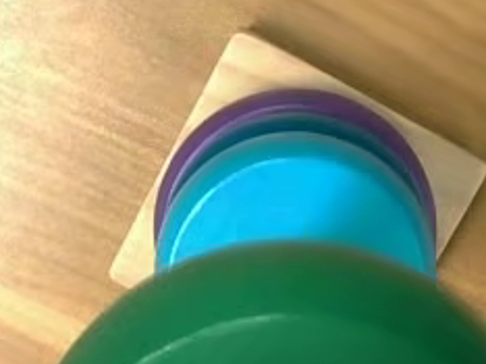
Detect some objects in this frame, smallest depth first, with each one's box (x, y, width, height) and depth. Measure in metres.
1. purple wooden ring: [156, 110, 278, 133], 0.200 m
2. purple wooden ring: [154, 89, 282, 150], 0.216 m

